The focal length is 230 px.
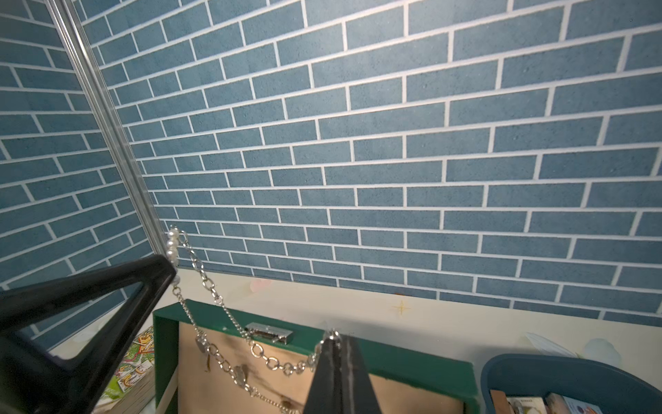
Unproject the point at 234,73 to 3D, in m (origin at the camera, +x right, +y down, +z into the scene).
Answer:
(-0.193, -0.255, 0.449)

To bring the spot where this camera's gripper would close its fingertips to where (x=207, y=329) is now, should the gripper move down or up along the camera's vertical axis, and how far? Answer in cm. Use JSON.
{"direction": "down", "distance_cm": 3.6}

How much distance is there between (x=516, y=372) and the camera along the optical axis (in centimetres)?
27.5

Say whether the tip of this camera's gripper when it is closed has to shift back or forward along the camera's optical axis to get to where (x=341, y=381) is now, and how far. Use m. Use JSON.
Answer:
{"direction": "back", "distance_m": 0.023}

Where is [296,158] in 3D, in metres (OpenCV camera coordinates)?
(-0.076, -0.107, 0.473)

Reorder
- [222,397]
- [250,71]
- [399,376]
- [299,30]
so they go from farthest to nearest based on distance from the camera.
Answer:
[250,71], [299,30], [222,397], [399,376]

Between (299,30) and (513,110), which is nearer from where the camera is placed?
(513,110)

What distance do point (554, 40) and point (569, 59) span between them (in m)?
0.029

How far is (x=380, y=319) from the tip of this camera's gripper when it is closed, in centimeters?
38.2

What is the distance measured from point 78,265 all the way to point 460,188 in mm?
849

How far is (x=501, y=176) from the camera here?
0.365m

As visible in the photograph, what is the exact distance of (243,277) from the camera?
2.017ft

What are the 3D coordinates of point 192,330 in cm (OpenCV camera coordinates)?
(-12.0, 9.1, 19.5)

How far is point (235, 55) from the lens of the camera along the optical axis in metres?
0.435

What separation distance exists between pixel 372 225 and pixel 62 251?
0.699 meters

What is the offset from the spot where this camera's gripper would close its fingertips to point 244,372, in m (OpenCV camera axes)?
(-0.069, 0.061, 0.082)

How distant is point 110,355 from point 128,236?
0.731 m

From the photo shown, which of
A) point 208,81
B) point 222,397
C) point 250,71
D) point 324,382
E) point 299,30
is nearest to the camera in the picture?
point 324,382

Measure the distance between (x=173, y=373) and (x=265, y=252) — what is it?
405 millimetres

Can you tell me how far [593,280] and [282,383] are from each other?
500mm

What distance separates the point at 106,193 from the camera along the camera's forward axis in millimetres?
597

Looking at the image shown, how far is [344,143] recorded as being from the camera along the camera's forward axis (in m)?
0.432

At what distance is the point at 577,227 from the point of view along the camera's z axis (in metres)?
0.355

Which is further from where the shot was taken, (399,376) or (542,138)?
(542,138)

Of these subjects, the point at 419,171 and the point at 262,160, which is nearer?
the point at 419,171

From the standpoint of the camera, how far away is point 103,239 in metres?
0.592

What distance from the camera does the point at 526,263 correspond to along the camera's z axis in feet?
1.310
